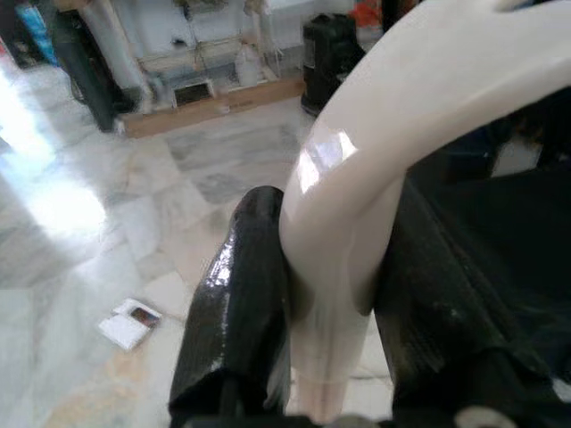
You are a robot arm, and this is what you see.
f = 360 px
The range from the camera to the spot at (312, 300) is 7 cm.
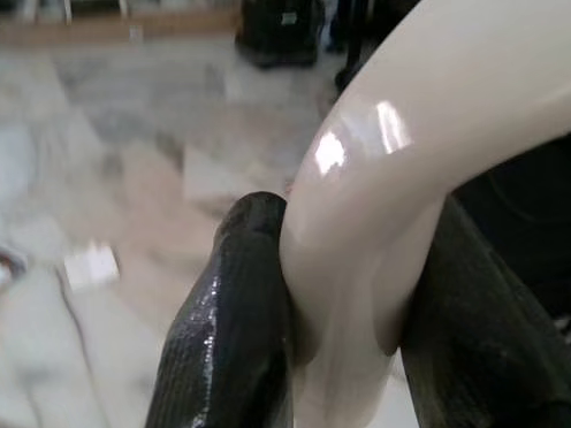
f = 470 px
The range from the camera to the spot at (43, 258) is 104 cm.
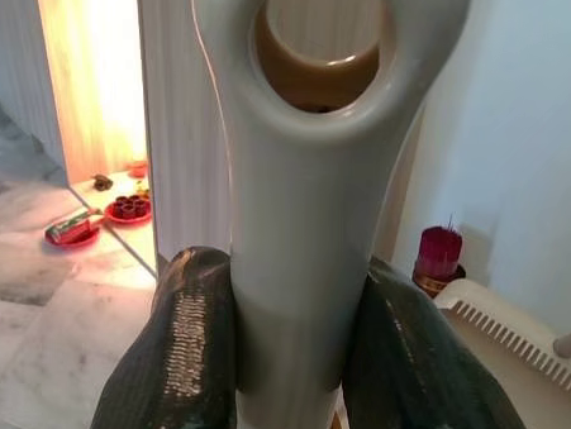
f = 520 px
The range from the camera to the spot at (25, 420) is 94 cm.
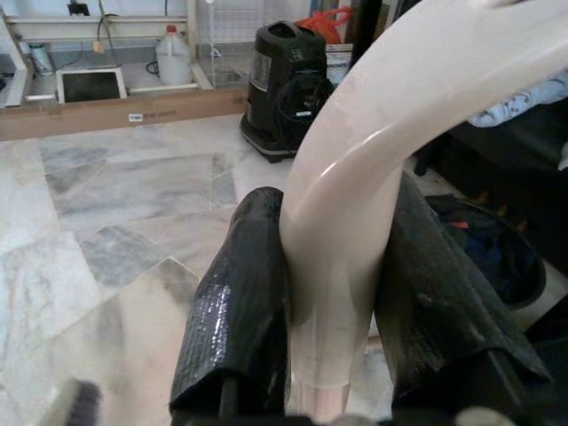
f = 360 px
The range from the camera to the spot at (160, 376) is 74 cm.
